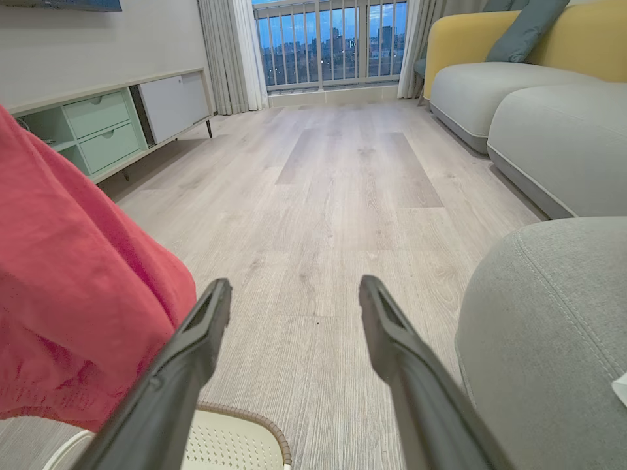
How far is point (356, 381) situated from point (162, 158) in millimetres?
2148

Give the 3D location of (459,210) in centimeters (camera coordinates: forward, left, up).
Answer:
(128.0, -55.5, 9.2)

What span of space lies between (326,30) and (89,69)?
8.963ft

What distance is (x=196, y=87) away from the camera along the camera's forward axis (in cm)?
235.9

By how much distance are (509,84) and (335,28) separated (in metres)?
2.728

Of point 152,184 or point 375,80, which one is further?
point 375,80

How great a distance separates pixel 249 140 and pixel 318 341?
207.3cm

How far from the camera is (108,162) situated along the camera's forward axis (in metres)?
1.505

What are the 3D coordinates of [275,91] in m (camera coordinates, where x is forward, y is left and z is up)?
(3.890, 0.453, 1.730)

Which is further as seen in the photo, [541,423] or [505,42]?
[505,42]

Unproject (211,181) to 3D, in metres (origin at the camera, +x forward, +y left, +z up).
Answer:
(1.784, 0.571, 0.299)

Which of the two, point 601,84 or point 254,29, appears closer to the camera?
point 601,84

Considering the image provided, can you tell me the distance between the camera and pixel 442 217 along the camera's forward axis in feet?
4.083

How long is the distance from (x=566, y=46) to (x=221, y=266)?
7.558ft

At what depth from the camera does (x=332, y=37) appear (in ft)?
12.122

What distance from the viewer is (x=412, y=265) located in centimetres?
99.8

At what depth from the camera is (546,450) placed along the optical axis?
0.996 feet

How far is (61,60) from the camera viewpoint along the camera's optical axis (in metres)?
1.591

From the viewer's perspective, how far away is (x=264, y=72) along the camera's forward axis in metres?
3.589

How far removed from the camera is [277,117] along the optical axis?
3.275 meters

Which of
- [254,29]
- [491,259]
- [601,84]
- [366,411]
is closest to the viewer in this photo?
[491,259]

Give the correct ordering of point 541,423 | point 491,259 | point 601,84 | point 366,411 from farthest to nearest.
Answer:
point 601,84 → point 366,411 → point 491,259 → point 541,423

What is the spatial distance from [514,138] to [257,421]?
1.399 metres
